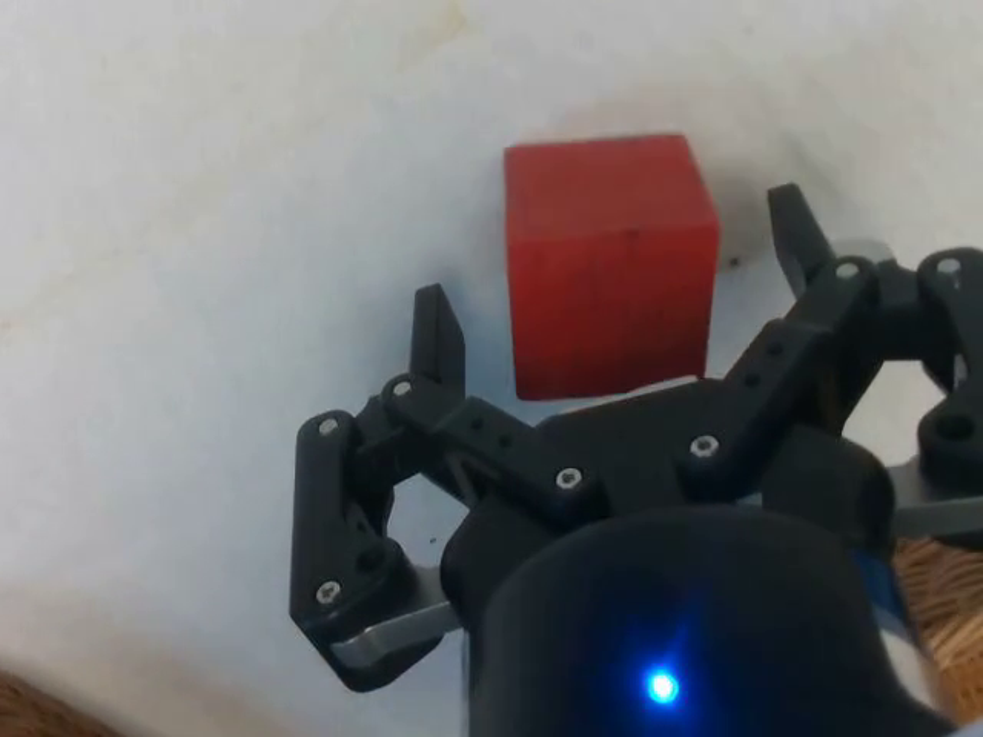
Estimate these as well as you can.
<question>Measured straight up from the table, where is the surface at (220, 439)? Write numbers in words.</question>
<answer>zero centimetres</answer>
